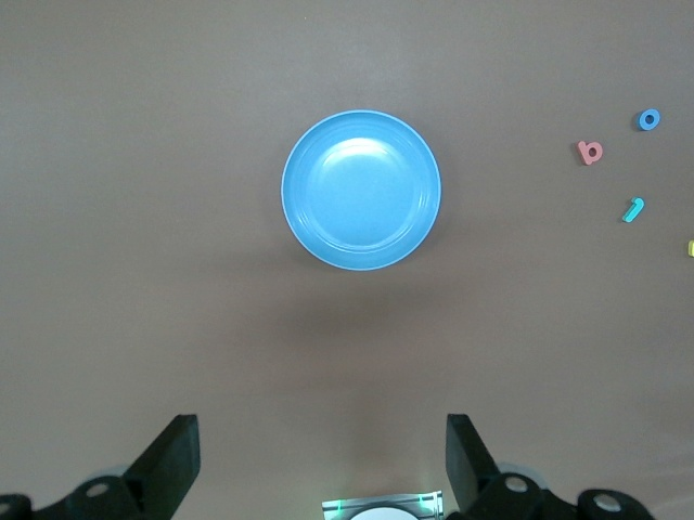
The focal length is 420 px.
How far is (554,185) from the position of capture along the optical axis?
1.779 feet

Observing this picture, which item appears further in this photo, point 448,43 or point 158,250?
point 158,250

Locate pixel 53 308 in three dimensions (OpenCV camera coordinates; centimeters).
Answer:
(-41.3, 6.1, 58.0)

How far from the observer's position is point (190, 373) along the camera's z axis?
1.997 feet

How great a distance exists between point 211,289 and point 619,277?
562mm

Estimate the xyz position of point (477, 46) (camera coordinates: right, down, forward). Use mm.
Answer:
(152, -261, 498)

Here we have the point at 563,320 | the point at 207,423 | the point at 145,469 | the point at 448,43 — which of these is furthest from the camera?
the point at 207,423

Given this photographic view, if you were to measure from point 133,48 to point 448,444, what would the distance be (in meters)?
0.556

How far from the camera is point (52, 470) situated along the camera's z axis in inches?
25.55

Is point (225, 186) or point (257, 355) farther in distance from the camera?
point (257, 355)

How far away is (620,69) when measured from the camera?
0.506 metres

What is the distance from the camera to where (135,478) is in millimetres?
114

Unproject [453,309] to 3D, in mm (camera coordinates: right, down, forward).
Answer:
(144, 62, 586)

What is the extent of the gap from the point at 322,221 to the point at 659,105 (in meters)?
0.445

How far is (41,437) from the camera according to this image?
24.95 inches

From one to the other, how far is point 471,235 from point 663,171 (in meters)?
0.258

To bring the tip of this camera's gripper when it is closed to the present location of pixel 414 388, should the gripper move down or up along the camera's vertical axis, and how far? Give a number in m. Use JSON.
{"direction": "down", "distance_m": 0.120}

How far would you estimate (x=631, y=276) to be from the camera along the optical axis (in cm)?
57.6

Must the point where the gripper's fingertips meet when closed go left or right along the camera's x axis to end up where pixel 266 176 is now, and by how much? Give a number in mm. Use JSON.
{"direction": "left", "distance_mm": 97}

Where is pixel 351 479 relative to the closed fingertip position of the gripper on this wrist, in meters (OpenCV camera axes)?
(0.013, 0.278, 0.497)

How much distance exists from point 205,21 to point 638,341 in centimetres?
71.7

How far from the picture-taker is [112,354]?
1.968 ft

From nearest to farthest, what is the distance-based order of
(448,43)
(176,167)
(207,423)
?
(448,43), (176,167), (207,423)

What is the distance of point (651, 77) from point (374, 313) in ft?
1.487

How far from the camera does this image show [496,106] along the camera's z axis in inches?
20.32

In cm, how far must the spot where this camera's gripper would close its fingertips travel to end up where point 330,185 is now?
40.6
